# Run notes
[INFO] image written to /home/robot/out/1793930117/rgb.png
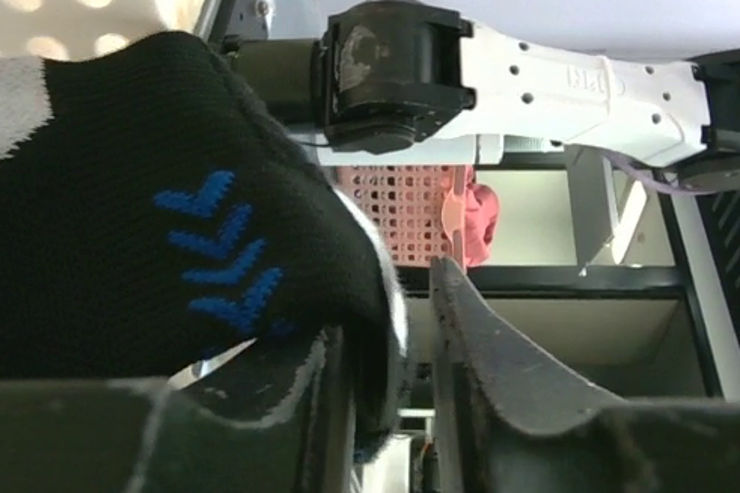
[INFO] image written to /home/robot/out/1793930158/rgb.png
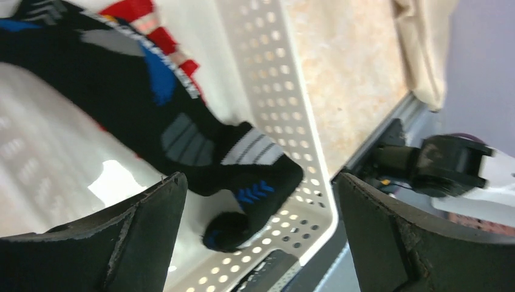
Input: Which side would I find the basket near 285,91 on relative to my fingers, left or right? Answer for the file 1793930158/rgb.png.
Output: Hmm, right.
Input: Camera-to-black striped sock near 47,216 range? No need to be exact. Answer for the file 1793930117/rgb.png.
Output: The depth is 4 inches.
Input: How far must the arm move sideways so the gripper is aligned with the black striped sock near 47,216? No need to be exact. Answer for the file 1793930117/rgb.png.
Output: About 2 inches left.
